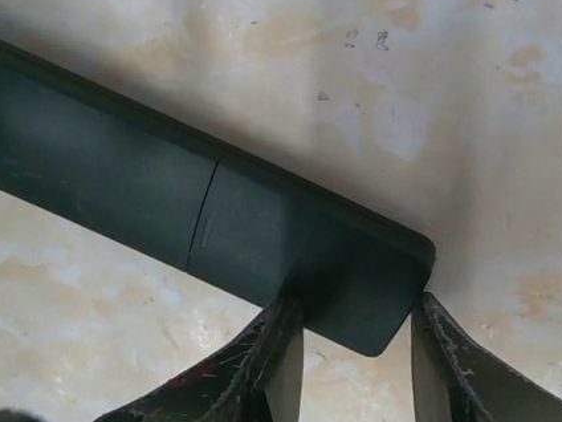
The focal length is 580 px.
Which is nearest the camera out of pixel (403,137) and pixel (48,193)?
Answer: pixel (403,137)
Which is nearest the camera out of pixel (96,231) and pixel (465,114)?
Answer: pixel (465,114)
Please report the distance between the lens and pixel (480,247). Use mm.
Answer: about 137 mm
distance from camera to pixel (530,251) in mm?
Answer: about 133 mm
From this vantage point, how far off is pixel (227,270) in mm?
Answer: about 152 mm
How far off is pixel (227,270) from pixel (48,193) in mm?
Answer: about 50 mm
